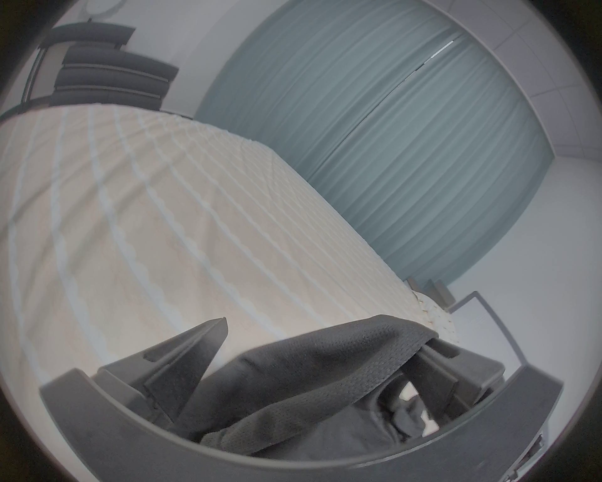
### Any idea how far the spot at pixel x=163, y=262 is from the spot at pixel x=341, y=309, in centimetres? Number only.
33

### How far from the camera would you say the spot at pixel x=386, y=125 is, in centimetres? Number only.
103

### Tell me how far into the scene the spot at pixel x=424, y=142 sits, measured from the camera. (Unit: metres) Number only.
0.97

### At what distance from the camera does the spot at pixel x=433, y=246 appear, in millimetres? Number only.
1217

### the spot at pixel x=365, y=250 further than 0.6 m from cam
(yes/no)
yes

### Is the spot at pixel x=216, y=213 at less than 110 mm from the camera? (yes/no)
no

